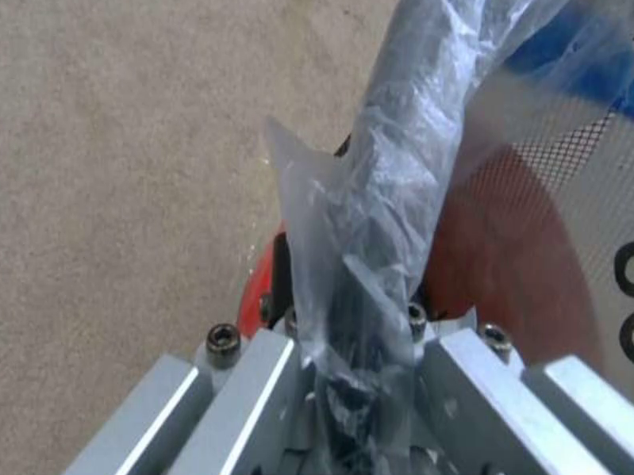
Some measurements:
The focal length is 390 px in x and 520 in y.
### What's the depth of the point at (289,38) in this frame? Give it in centimeters. Number only.
60.0

### Say the depth of the point at (122,436). Give it in centimeters. Number only.
6.7

### Is the camera more than 29 cm away from the point at (81,34)? (Y/N)
Y.

### What distance is there between the point at (226,101) and the point at (122,436)? Give it in centimeters. Number only.
47.1

### From the camera, how far is the point at (290,106)? Give it in centimeters. Number only.
53.8

### For the log: distance between the point at (164,135) and the point at (268,378)? Give it in centimeters. Number only.
42.0

### Could you estimate how far the point at (226,101) is from the camera? Give it in centimeters. Number only.
50.1

